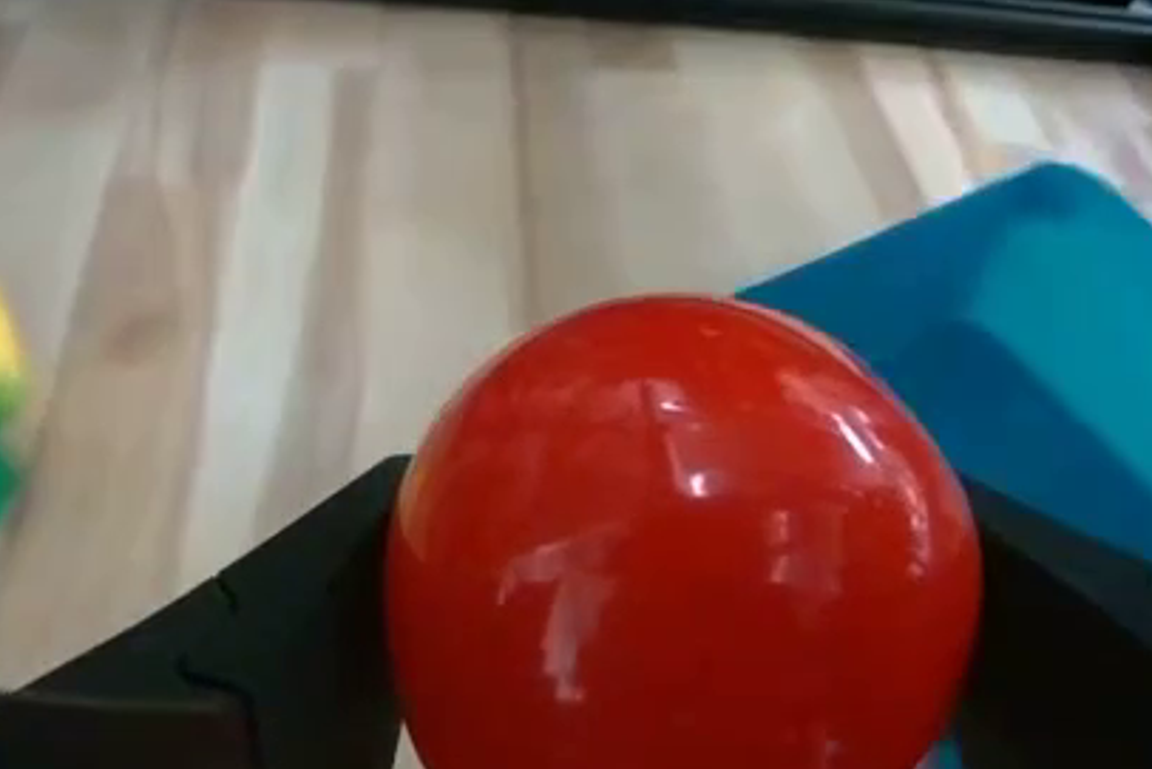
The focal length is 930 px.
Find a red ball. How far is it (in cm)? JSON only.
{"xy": [679, 577], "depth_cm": 7.0}
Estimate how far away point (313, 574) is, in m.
0.07
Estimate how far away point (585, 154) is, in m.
0.35
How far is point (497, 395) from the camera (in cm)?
8.0
